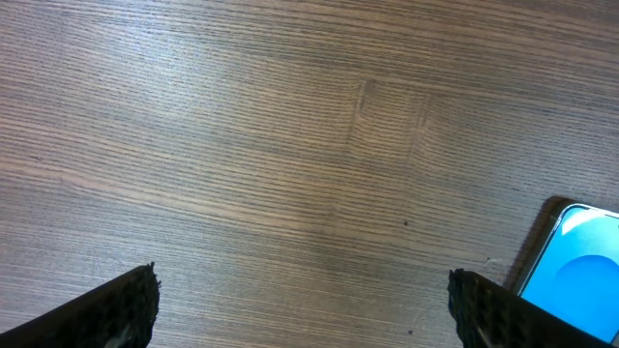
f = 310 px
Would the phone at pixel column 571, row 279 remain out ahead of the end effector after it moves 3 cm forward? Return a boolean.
true
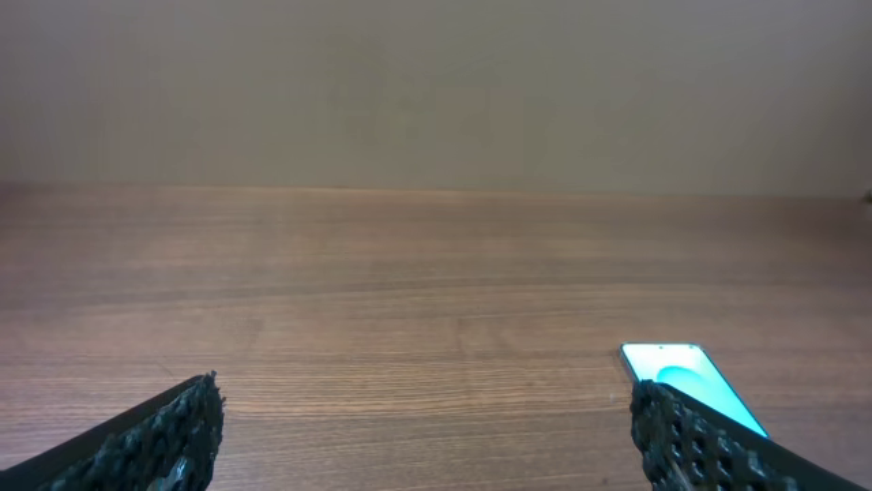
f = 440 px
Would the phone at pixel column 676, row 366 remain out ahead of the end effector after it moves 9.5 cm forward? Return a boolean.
true
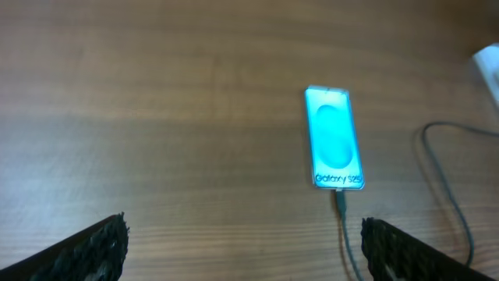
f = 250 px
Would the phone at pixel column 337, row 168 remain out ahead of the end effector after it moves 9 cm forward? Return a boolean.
true
